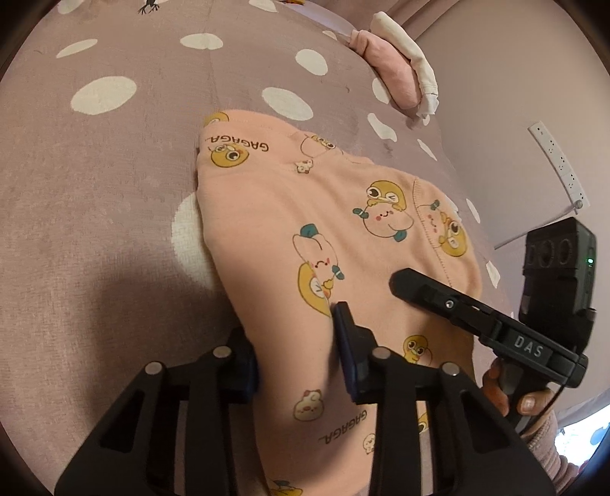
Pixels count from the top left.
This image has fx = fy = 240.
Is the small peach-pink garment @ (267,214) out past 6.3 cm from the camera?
Yes
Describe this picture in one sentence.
A gripper's black jaws are at a peach-pink piece of clothing with cartoon prints, lying on a spotted bed cover, while a hand at the right holds another black device marked DAS.
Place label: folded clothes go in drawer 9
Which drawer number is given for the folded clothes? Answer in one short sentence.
The folded clothes go in drawer 9.
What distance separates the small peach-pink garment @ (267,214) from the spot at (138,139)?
11.1 cm
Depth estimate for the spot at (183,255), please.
10.7 cm
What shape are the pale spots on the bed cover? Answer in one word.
Oval
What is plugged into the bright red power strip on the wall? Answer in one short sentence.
The power strip on the wall is white, not red, and a cable runs from its lower end.
